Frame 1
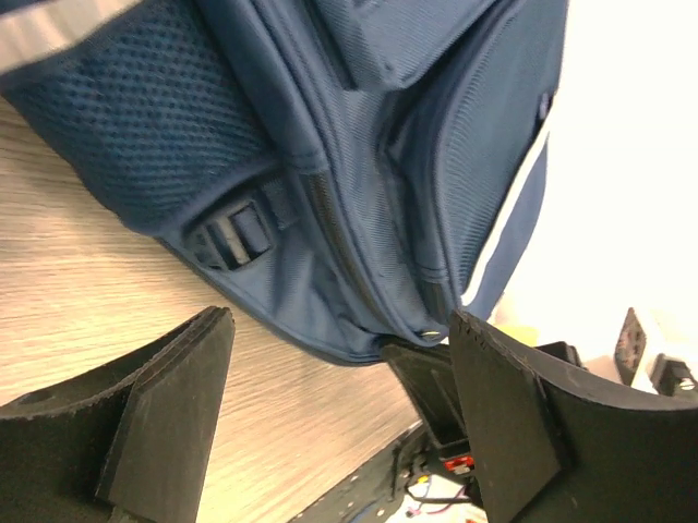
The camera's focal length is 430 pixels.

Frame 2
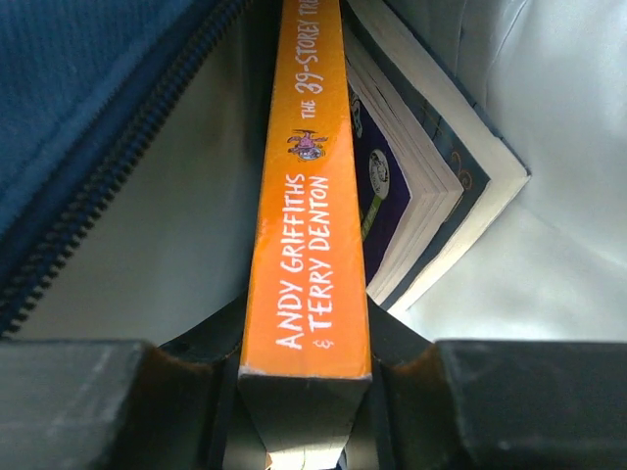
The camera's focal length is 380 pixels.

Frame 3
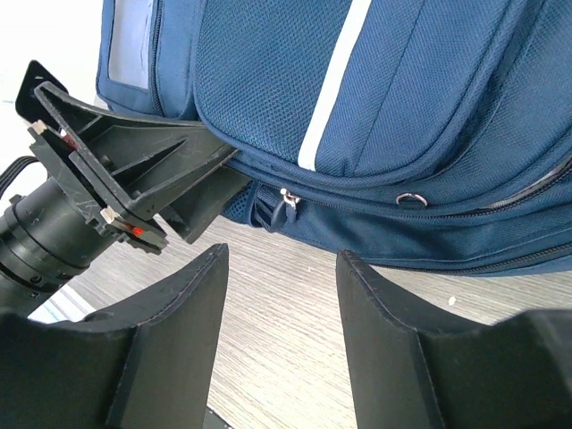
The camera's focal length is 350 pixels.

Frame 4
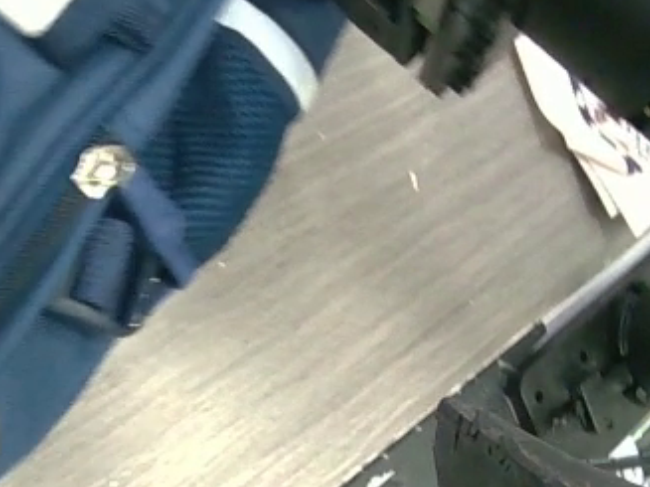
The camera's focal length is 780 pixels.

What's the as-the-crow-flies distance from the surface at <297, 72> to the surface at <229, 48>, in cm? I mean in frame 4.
2.3 cm
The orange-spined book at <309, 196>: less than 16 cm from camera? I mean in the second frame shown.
yes
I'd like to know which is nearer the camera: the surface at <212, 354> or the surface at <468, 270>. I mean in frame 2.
the surface at <212, 354>
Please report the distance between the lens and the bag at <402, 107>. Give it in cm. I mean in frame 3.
13.1 cm
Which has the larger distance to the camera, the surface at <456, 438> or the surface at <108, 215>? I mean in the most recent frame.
the surface at <108, 215>
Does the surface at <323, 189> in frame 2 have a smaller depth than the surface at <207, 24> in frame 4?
yes
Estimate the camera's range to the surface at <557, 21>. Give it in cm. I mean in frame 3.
11.0 cm
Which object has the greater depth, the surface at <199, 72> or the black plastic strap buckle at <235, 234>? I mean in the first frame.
the black plastic strap buckle at <235, 234>
